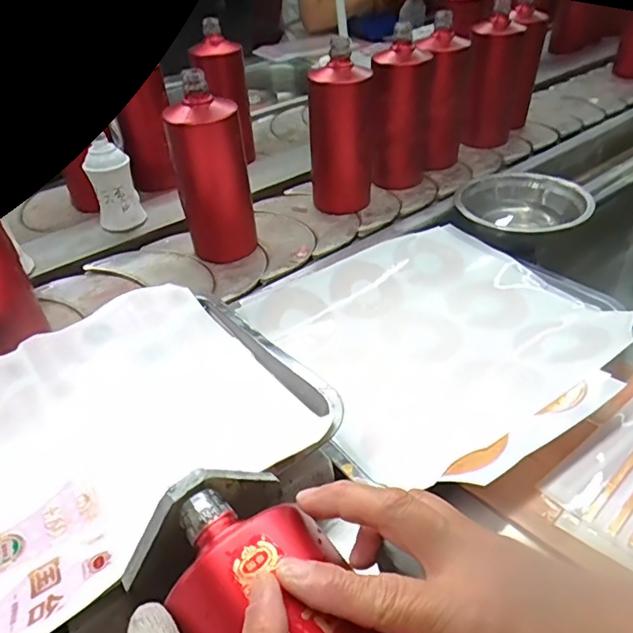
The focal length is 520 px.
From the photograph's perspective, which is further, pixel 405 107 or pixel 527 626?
pixel 405 107

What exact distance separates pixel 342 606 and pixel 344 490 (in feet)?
0.165

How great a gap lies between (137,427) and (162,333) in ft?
0.378

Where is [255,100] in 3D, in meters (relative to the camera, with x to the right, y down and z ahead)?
(-0.158, -0.558, 1.356)

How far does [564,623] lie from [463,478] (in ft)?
0.593

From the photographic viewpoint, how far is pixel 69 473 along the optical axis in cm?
38.7

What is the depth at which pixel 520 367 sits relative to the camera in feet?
1.627

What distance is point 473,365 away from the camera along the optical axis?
1.689 feet

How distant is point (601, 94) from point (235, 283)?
111.7 cm

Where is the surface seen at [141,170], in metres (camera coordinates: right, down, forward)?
(-0.288, -0.240, 0.863)

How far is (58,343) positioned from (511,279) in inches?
19.22

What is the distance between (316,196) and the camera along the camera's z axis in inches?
30.09

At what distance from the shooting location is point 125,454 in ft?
1.308

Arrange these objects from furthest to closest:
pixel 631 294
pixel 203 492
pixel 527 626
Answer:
pixel 631 294
pixel 203 492
pixel 527 626

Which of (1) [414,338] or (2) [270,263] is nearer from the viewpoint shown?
(1) [414,338]

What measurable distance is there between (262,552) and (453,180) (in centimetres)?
70.1

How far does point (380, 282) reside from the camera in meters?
0.626

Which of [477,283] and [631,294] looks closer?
[477,283]

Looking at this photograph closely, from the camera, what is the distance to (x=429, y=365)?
0.523m

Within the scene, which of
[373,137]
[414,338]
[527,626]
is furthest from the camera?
[373,137]

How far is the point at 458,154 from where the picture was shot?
886mm

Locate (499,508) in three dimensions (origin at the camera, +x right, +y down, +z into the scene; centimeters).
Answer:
(13.5, 14.2, 38.8)

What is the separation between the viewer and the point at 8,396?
1.467 ft
